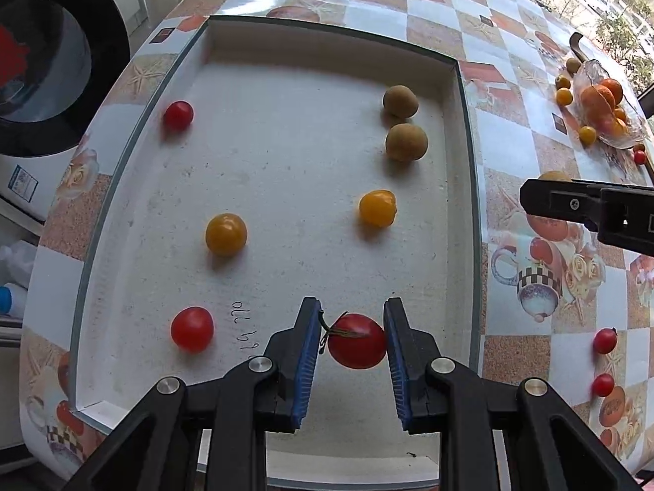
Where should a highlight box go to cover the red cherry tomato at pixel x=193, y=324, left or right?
Left.
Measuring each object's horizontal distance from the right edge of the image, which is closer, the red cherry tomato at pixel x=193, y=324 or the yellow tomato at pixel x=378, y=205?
The yellow tomato.
